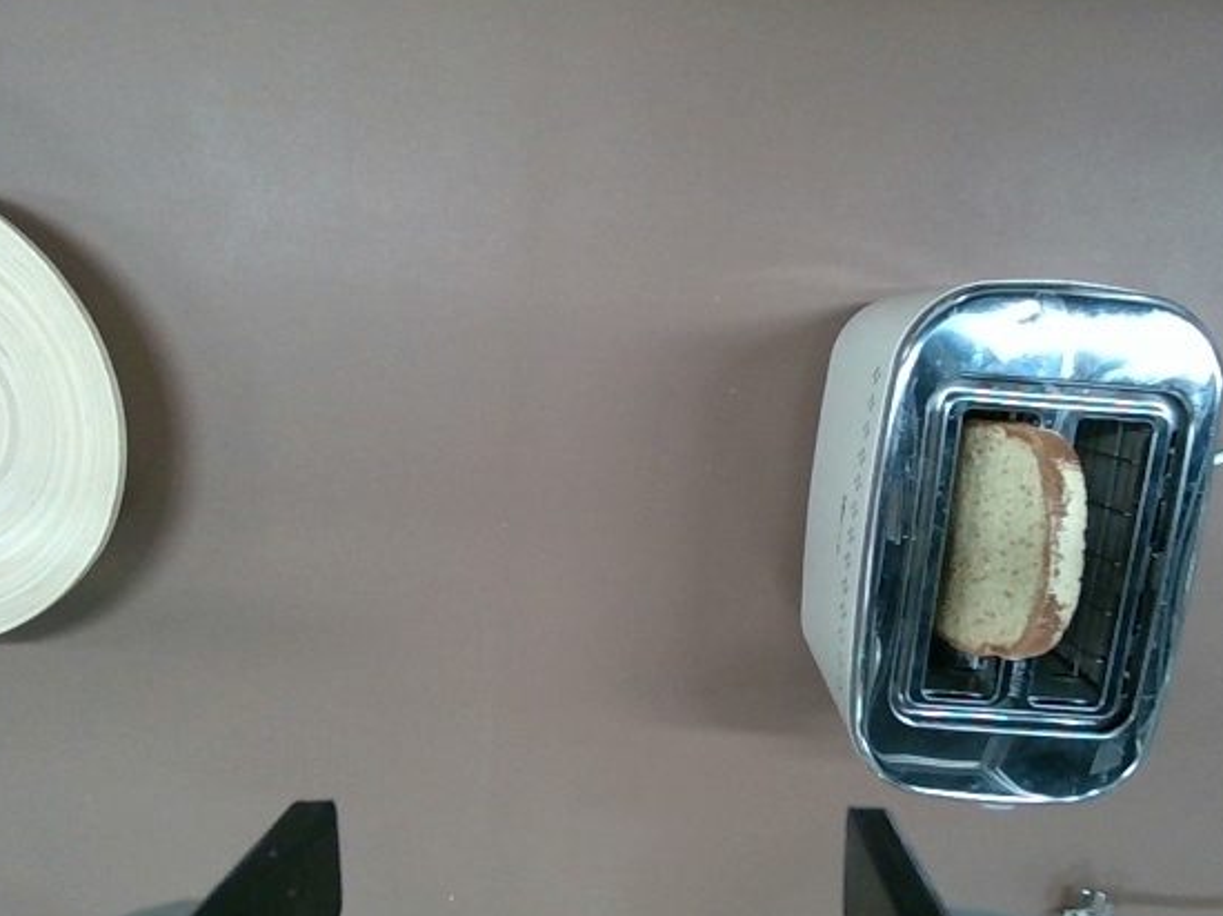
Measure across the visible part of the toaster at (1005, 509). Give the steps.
Physical size ~ 24.3 cm
Endpoints: (963, 796), (1040, 283)
Size in pixels = sqrt((1040 - 963)**2 + (796 - 283)**2) = 519 px
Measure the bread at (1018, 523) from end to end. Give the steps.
Physical size ~ 10.0 cm
Endpoints: (1001, 655), (1031, 426)
Size in pixels = sqrt((1031 - 1001)**2 + (655 - 426)**2) = 231 px
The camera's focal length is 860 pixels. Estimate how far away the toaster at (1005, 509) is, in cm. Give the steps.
Depth = focal length * physical size / size in pixels = 860 * 24.3 / 519 = 40.3 cm
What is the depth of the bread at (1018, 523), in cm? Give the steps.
Depth = focal length * physical size / size in pixels = 860 * 10.0 / 231 = 37.2 cm
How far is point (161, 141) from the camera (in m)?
0.529
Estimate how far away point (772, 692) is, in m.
0.599
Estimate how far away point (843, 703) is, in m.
0.432
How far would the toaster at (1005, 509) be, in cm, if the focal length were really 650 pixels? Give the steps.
Depth = focal length * physical size / size in pixels = 650 * 24.3 / 519 = 30.4 cm
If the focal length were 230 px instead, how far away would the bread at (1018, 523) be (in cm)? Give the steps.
Depth = focal length * physical size / size in pixels = 230 * 10.0 / 231 = 10.0 cm
